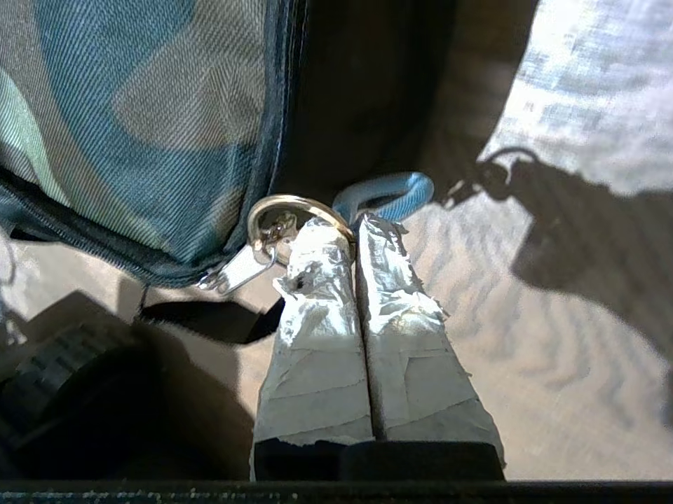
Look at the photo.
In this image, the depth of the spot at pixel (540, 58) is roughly 0.221m.
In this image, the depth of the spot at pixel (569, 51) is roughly 0.215m.
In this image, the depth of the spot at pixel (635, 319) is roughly 0.239m.
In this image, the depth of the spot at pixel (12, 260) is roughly 0.585m.
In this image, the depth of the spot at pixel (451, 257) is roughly 0.276m.
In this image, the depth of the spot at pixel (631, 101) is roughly 0.210m.
